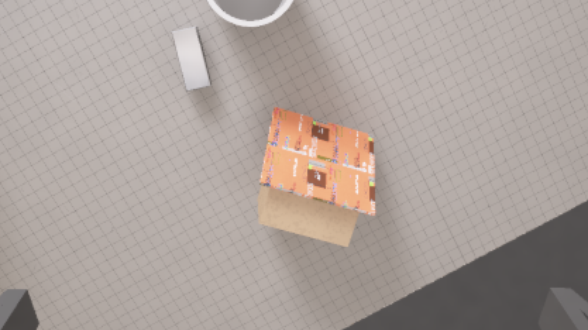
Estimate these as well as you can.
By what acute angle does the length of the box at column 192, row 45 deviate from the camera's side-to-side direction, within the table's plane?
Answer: 78°
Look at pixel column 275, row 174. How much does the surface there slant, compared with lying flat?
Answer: 55°
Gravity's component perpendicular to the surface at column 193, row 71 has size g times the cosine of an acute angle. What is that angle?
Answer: 0°
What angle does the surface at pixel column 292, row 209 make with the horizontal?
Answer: 0°
